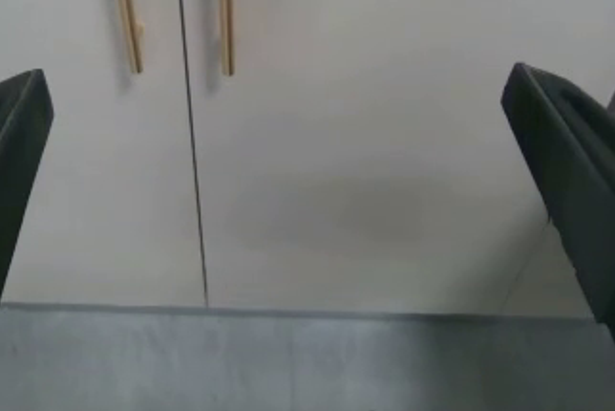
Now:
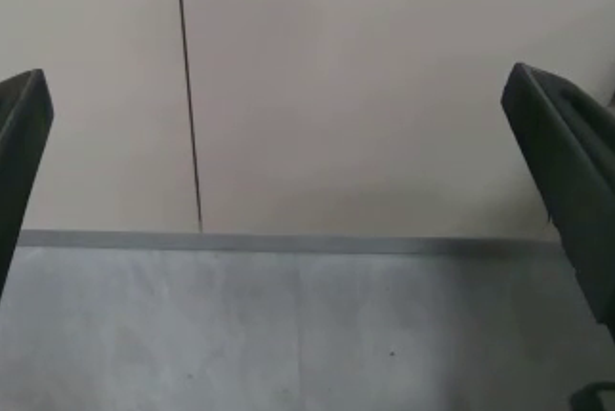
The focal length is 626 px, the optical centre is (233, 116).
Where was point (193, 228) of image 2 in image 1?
[200, 301]
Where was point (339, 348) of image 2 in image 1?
[325, 405]
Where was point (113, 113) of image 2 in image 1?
[134, 220]
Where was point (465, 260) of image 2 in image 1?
[438, 325]
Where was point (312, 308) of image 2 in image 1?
[303, 368]
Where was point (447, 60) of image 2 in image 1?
[414, 184]
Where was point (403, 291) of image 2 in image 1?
[383, 352]
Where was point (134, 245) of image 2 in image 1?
[148, 308]
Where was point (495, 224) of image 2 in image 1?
[460, 300]
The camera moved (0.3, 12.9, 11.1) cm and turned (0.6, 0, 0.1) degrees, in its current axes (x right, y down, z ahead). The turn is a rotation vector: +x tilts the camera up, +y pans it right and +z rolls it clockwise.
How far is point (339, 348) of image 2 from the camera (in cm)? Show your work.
Same point in image 1: (325, 405)
Lens distortion: small
Without the rotation = (325, 405) rotated by (-0.6, 0, -0.1) degrees = (326, 413)
Disparity in y = 413 - 348 = 65 px
Pixels from centre = 413 - 116 = 297 px
Depth = (focal length · move down - pixels from centre · move ahead) / disparity = (626 · 12.9 - 297 · 11.1) / 65 = (8075.4 - 3296.7) / 65 = 4778.7 / 65 = 73.5 cm
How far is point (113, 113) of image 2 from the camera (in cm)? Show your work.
Same point in image 1: (134, 220)
Lens distortion: small
Without the rotation = (134, 220) rotated by (-0.6, 0, -0.1) degrees = (134, 227)
Disparity in y = 227 - 113 = 114 px
Pixels from centre = 227 - 116 = 111 px
Depth = (focal length · move down - pixels from centre · move ahead) / disparity = (626 · 12.9 - 111 · 11.1) / 114 = (8075.4 - 1232.1) / 114 = 6843.3 / 114 = 60.0 cm
